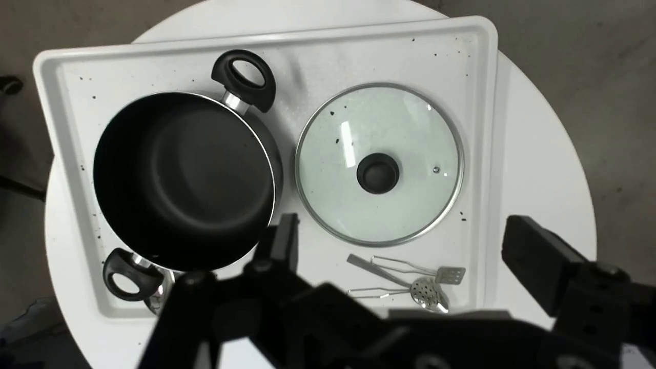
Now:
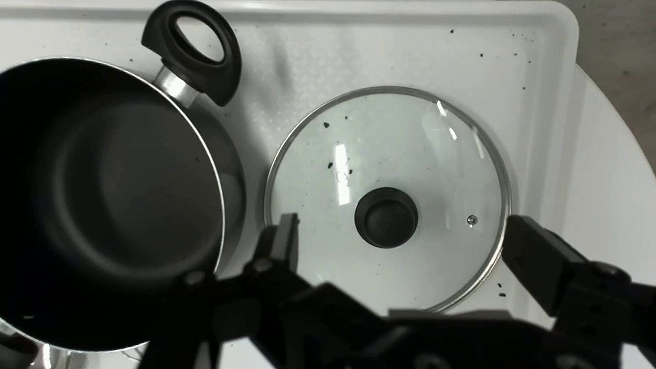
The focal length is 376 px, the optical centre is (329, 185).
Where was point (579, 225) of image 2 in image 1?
[513, 167]
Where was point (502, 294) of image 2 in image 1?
[463, 219]
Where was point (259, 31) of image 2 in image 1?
[280, 51]
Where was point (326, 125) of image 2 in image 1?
[332, 113]
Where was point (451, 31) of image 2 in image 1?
[412, 39]
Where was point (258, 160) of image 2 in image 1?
[287, 142]
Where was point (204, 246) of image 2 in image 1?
[256, 204]
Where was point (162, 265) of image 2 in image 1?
[229, 219]
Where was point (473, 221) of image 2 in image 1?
[438, 171]
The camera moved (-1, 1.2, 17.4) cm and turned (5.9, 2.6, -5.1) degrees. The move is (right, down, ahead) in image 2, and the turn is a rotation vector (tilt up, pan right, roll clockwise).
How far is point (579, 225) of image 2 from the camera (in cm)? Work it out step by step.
In image 1: (513, 167)
Lens distortion: small
Without the rotation = (513, 167) rotated by (-5.9, -2.6, 5.1) degrees = (492, 221)
Shift in x = 492 − 579 = -87 px
Pixels from centre = 492 − 329 = 163 px
Depth = (focal length × move right − pixels from centre × move ahead) ÷ shift = (376 × (-1) − 163 × 17.4) ÷ (-87) = (-376 − 2836.2) ÷ (-87) = -3212.2 ÷ (-87) = 36.9 cm
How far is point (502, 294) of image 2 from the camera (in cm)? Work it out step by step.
In image 1: (463, 219)
Lens distortion: small
Without the rotation = (463, 219) rotated by (-5.9, -2.6, 5.1) degrees = (441, 269)
Shift in x = 441 − 502 = -61 px
Pixels from centre = 441 − 329 = 112 px
Depth = (focal length × move right − pixels from centre × move ahead) ÷ shift = (376 × (-1) − 112 × 17.4) ÷ (-61) = (-376 − 1948.8) ÷ (-61) = -2324.8 ÷ (-61) = 38.1 cm
